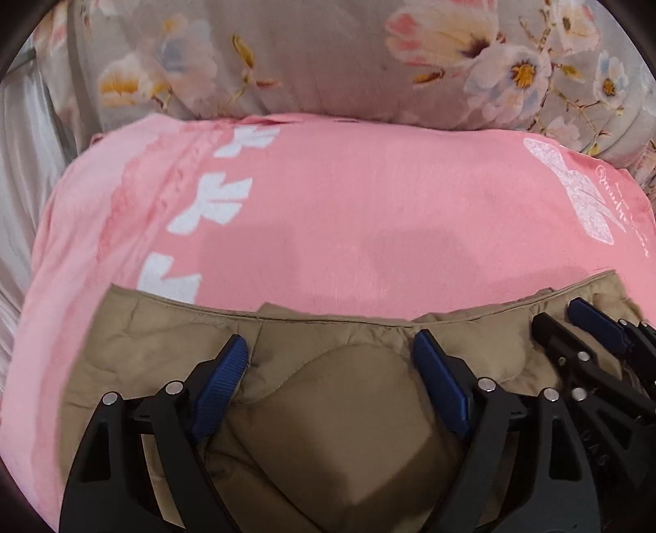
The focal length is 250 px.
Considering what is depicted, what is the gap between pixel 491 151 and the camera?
319mm

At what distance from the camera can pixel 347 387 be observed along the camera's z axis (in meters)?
0.098

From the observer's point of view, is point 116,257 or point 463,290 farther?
point 116,257

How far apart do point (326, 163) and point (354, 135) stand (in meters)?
0.089

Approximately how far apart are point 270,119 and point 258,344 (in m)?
0.415

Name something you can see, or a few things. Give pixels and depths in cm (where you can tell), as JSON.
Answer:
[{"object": "tan quilted garment", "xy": [328, 431]}, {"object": "pink blanket", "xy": [349, 213], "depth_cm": 25.6}]

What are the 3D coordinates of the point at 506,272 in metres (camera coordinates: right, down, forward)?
(0.171, 0.006, 0.198)

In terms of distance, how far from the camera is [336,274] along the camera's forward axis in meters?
0.215

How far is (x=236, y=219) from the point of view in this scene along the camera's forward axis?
264 millimetres

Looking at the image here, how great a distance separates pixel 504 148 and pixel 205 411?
0.510 m

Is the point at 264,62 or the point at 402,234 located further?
the point at 264,62

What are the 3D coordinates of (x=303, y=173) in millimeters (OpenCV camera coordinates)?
(-31, -115, 298)

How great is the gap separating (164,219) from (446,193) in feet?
1.152

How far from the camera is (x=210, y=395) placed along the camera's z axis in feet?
0.249

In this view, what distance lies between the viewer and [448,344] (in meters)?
0.119

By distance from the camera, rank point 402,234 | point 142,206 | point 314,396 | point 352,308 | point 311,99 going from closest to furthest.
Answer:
1. point 314,396
2. point 352,308
3. point 402,234
4. point 142,206
5. point 311,99

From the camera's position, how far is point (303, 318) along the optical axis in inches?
5.18

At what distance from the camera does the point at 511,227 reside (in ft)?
0.743
